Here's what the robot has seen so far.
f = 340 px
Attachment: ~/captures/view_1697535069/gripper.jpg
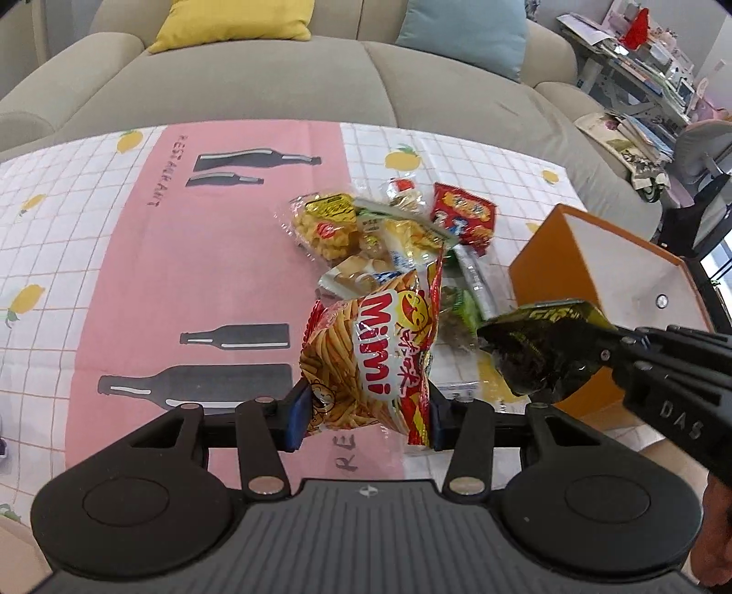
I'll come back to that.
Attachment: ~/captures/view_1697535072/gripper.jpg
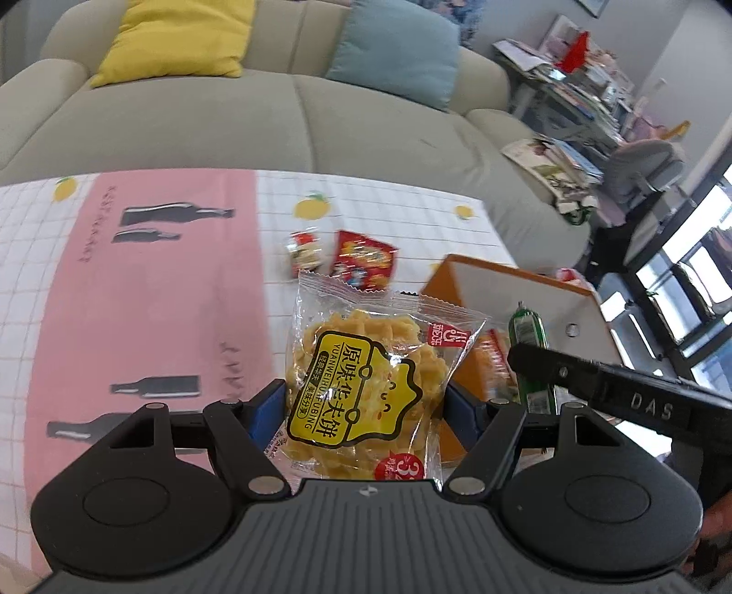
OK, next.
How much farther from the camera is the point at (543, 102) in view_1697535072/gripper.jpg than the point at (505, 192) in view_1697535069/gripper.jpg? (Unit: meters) 0.820m.
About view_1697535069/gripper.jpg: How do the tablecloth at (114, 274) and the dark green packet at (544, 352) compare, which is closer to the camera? The dark green packet.
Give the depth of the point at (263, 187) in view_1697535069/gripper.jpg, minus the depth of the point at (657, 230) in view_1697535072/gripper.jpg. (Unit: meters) -0.632m.
